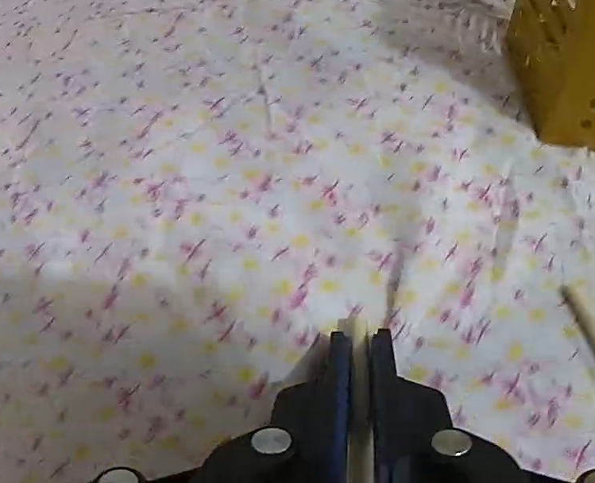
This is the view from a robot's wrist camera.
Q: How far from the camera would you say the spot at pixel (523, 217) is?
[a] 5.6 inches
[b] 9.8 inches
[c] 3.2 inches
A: [a]
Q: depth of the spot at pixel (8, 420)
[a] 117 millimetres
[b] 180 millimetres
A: [a]
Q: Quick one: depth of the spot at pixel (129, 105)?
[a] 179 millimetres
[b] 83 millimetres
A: [a]
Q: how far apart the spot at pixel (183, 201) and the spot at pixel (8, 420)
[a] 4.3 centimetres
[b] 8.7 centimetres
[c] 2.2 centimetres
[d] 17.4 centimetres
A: [b]
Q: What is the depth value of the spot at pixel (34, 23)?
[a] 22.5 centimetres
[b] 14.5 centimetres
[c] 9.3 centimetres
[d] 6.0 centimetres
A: [a]
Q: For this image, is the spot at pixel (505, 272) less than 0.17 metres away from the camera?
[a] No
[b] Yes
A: [b]
